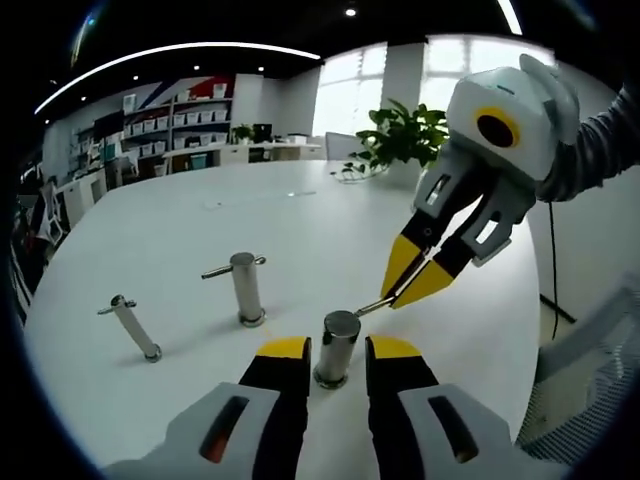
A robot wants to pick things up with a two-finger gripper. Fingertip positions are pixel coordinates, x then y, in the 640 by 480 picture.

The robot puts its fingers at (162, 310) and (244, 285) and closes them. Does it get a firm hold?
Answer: No

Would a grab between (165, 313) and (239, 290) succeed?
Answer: No

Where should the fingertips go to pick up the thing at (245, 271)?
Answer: [[191, 298], [286, 286]]

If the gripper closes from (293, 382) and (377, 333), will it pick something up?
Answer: Yes

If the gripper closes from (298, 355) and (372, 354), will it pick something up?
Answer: Yes

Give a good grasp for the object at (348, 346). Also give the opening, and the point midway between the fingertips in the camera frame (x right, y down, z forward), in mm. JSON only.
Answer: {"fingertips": [[302, 344], [368, 359]], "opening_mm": 43, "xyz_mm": [1, 67, 121]}

